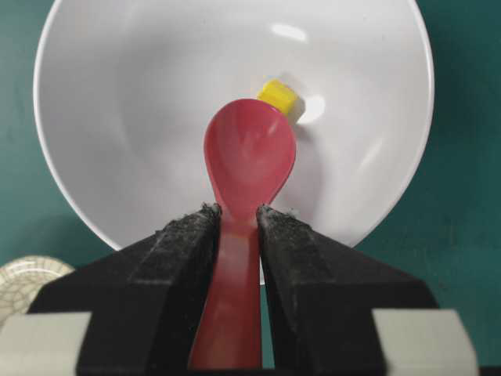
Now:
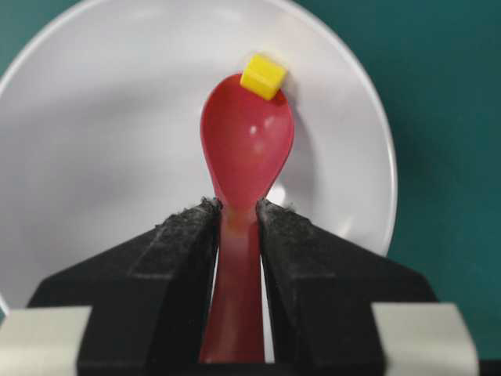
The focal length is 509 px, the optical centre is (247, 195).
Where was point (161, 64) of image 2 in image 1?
out of view
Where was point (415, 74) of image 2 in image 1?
out of view
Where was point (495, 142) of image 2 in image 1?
out of view
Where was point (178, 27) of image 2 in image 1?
out of view
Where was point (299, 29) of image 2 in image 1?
out of view
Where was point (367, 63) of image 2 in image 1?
out of view
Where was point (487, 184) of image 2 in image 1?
out of view
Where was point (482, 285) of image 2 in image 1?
out of view
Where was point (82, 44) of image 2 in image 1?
out of view
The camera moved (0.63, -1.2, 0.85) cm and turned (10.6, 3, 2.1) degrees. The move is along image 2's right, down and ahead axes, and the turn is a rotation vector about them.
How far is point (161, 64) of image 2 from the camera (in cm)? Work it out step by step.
Match in image 1: out of view, so can't triangulate
Depth ≈ 22.4 cm
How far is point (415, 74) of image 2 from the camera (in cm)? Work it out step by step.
Match in image 1: out of view, so can't triangulate
Depth ≈ 26.0 cm
